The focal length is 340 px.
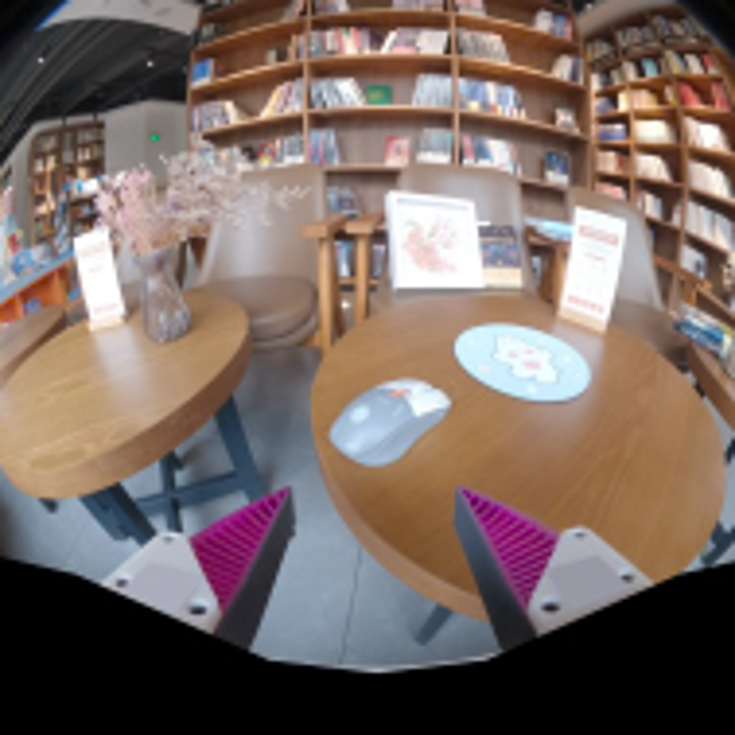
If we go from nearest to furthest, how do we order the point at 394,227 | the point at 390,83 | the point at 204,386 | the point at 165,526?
1. the point at 204,386
2. the point at 165,526
3. the point at 394,227
4. the point at 390,83

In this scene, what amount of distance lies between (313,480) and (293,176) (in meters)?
1.018

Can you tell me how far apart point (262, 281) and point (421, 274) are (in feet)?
1.706

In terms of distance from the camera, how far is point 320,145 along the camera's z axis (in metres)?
1.679

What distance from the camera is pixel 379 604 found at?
0.593m

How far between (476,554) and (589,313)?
59.2cm

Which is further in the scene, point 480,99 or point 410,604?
point 480,99

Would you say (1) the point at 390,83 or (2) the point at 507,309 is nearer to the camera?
(2) the point at 507,309

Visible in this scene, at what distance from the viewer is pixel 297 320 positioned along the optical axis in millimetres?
867

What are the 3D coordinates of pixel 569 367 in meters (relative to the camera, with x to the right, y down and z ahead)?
(0.281, 0.001, 0.415)

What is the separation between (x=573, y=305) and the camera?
0.553 meters

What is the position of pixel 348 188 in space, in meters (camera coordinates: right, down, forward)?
(-0.120, -1.047, 1.803)

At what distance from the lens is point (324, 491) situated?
2.853ft

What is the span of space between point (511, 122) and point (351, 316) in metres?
1.543

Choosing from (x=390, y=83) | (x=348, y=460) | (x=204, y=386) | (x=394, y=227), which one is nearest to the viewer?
(x=348, y=460)

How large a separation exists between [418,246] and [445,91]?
133.0 centimetres

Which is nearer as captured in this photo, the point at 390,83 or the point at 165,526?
the point at 165,526

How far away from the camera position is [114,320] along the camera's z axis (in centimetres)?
58.0

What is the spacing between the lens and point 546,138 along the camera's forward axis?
1.625 m

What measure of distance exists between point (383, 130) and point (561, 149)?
1.220 m

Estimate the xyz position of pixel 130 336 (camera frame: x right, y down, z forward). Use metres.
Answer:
(-0.446, -0.057, 0.522)

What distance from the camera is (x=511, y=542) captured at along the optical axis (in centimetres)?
9.9

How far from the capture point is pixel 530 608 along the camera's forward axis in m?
0.061
